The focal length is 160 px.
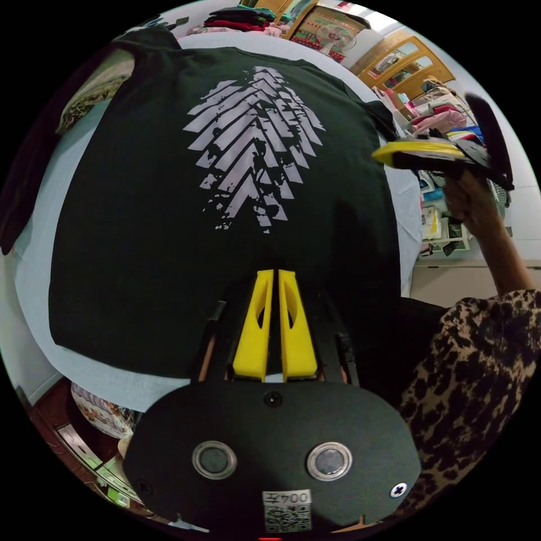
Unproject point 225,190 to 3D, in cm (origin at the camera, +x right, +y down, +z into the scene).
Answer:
(-4.9, -9.0, 15.1)

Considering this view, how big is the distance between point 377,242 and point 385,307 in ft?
0.355

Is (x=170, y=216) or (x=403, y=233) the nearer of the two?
(x=170, y=216)

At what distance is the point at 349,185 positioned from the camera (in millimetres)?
200

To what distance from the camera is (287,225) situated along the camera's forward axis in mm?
172

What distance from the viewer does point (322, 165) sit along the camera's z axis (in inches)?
7.32

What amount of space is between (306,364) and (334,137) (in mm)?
315

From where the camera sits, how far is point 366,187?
0.211m

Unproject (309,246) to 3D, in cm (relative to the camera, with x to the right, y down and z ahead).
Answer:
(4.4, -3.3, 18.1)

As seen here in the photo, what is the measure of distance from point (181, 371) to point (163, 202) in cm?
18.3

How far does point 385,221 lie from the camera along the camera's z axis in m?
0.223

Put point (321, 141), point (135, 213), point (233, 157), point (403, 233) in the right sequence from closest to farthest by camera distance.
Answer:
point (135, 213) → point (233, 157) → point (321, 141) → point (403, 233)

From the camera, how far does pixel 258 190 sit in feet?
0.531

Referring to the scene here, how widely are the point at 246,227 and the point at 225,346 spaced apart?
0.402ft

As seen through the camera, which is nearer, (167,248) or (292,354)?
(292,354)

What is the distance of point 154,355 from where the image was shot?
0.131 meters

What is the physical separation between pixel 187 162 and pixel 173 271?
121 mm

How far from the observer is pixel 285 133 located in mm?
169

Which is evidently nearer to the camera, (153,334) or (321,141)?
(153,334)

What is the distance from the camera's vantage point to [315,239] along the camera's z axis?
18.3 cm

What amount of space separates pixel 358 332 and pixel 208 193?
26.6 centimetres

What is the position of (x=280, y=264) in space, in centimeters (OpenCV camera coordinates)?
(0.9, -1.1, 17.1)

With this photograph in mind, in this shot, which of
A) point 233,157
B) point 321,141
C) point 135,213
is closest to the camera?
point 135,213
